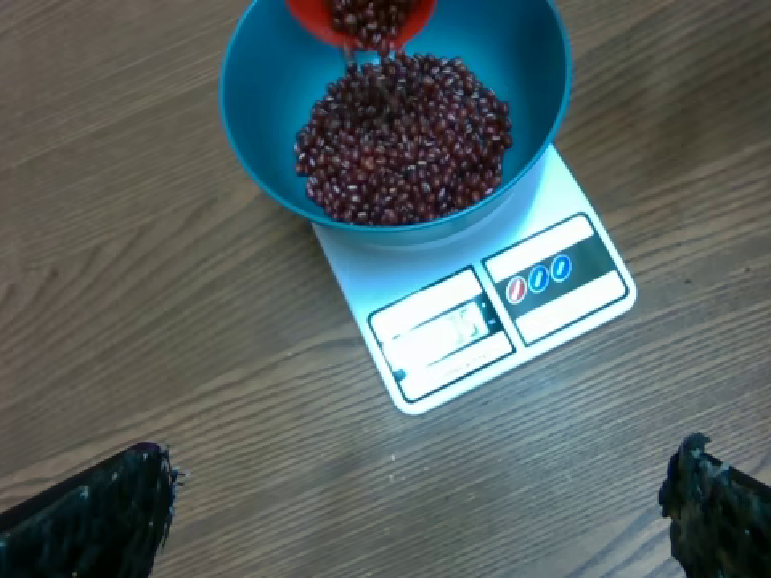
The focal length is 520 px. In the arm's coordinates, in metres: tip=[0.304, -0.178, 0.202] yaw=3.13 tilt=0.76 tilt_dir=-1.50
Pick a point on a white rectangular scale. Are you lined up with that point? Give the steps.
White rectangular scale: pixel (468, 302)
Where the gripper would land if it went straight down: (449, 462)
Gap right in the image ≈ 0.011 m
Gap up in the image ≈ 0.087 m
Image right, in the arm's axes = (cos(yaw), sin(yaw)) = (cos(3.13), sin(3.13)) = (-1.000, 0.012)
Image up, in the arm's axes = (-sin(yaw), cos(yaw)) = (-0.012, -1.000)
Move = gap right × image right + gap up × image up = 0.011 × (-1.000, 0.012) + 0.087 × (-0.012, -1.000) = (-0.012, -0.087) m
Target = tip + move = (0.304, -0.178) + (-0.012, -0.087) = (0.292, -0.265) m
Distance to move = √((-0.012)² + (-0.087)²) = 0.088 m
Lined up (within 0.02 m)? 0.088 ≥ 0.02, so no
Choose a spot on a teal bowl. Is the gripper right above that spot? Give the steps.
Teal bowl: pixel (505, 34)
Where the gripper would land if it went straight down: (449, 462)
Gap right in the image ≈ 0.033 m
Gap up in the image ≈ 0.226 m
Image right, in the arm's axes = (cos(yaw), sin(yaw)) = (cos(3.13), sin(3.13)) = (-1.000, 0.012)
Image up, in the arm's axes = (-sin(yaw), cos(yaw)) = (-0.012, -1.000)
Move = gap right × image right + gap up × image up = 0.033 × (-1.000, 0.012) + 0.226 × (-0.012, -1.000) = (-0.036, -0.226) m
Target = tip + move = (0.304, -0.178) + (-0.036, -0.226) = (0.268, -0.404) m
Distance to move = √((-0.036)² + (-0.226)²) = 0.229 m
Lined up (within 0.02 m)? 0.229 ≥ 0.02, so no
